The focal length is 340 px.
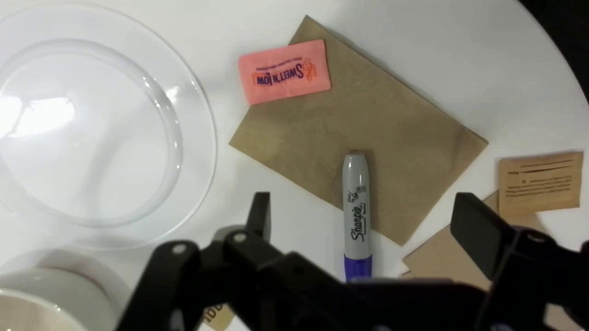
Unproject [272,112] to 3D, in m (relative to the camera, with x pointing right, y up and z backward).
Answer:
(-0.019, 0.040, -0.248)

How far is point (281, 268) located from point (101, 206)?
9.18 inches

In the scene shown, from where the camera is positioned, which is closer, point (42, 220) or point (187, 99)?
point (187, 99)

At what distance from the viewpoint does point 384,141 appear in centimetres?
25.6

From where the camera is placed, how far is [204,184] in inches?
10.40

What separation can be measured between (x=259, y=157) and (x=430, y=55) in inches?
5.65

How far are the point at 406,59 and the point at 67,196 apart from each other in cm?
27.8

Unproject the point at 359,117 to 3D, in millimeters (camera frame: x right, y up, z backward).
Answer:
(45, 36, -250)

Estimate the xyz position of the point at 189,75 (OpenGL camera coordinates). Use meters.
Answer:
(-0.077, 0.065, -0.239)

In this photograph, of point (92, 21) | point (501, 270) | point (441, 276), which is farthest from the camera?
point (441, 276)

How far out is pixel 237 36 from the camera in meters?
0.23

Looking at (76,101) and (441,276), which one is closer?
(76,101)

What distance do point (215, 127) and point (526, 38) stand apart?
229mm

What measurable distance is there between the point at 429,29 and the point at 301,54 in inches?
3.53

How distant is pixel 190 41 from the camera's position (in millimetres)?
232

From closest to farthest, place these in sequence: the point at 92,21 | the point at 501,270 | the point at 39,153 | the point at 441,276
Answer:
the point at 501,270, the point at 92,21, the point at 39,153, the point at 441,276

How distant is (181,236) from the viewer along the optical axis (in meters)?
0.28

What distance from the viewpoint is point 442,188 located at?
0.27 m

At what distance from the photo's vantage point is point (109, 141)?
0.25m

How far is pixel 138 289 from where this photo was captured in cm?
9.0

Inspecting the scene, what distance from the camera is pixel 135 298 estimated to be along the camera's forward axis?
0.286 feet

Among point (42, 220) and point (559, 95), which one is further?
point (42, 220)
